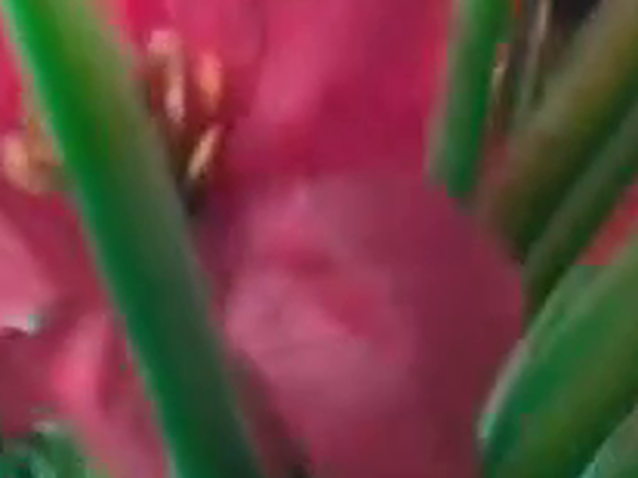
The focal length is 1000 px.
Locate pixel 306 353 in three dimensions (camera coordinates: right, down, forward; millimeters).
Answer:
(-1, 8, 73)

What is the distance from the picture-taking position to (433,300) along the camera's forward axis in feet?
0.246

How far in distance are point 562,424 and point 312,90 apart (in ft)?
0.107

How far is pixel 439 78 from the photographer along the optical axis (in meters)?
0.078

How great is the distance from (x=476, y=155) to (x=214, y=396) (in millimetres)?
28

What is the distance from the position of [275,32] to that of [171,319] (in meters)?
0.024

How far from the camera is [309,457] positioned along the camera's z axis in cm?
7.3

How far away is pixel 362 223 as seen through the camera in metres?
0.075

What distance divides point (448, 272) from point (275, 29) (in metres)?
0.023

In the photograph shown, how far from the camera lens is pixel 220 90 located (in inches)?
3.03

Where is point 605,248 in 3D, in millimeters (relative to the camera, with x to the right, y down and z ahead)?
(23, 1, 82)

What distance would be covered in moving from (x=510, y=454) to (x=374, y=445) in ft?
0.042

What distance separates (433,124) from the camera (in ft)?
0.256

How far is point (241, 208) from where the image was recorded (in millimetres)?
76

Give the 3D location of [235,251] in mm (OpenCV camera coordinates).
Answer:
(-6, 1, 75)

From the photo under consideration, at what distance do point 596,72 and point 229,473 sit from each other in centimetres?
4.2

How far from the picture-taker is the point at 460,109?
0.079 meters

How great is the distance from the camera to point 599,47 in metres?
0.080
